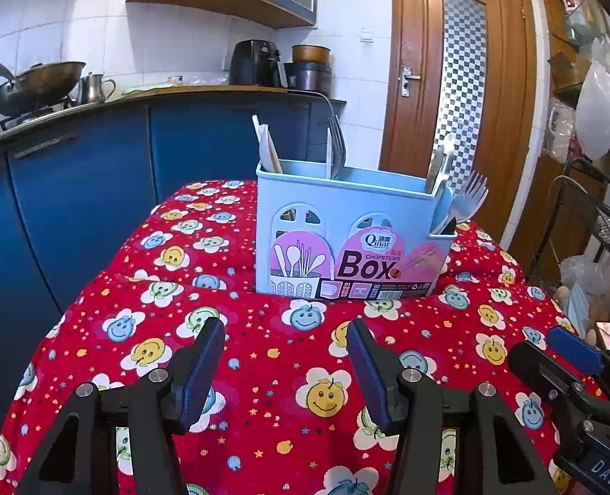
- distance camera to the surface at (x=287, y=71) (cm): 127.7
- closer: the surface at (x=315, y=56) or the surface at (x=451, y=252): surface at (x=451, y=252)
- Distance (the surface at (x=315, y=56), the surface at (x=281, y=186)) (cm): 145.6
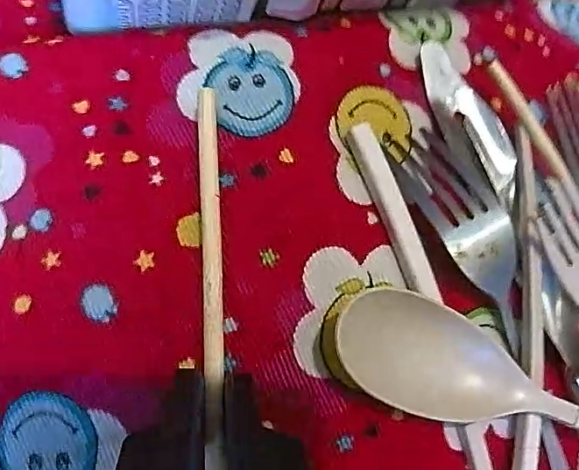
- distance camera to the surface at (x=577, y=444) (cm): 14.7
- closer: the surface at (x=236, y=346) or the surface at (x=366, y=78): surface at (x=236, y=346)
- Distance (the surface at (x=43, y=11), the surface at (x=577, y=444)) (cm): 22.6
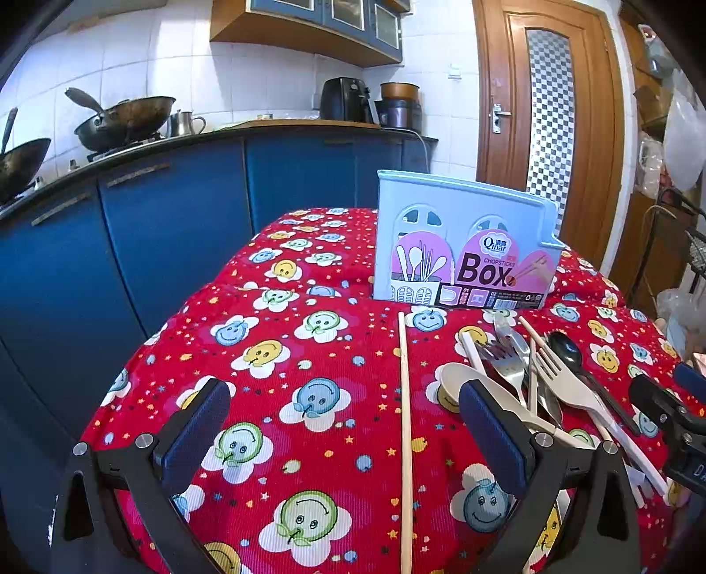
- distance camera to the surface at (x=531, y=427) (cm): 11.4
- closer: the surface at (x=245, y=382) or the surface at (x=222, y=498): surface at (x=222, y=498)
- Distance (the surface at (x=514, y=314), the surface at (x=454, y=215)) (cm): 11.0
